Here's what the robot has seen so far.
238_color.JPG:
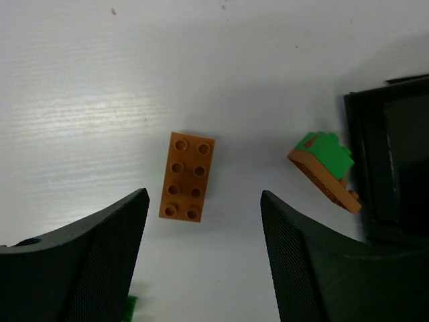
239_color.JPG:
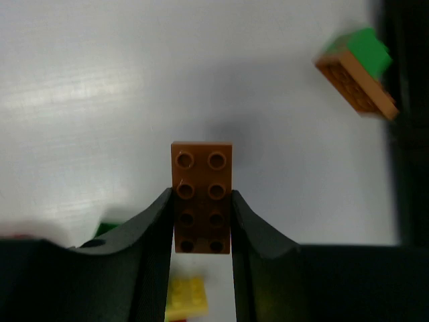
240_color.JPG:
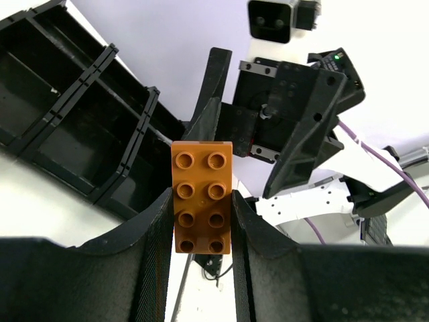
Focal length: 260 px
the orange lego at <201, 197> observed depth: 13.6cm.
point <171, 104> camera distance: 76.9cm.
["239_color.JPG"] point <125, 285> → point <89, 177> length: 14.9cm.
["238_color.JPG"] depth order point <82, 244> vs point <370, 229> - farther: Point <370, 229>.
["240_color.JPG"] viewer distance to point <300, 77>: 23.1cm.
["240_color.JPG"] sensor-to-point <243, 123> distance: 26.4cm.
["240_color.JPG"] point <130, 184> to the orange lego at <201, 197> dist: 41.0cm.
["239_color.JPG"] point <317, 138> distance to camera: 22.2cm.
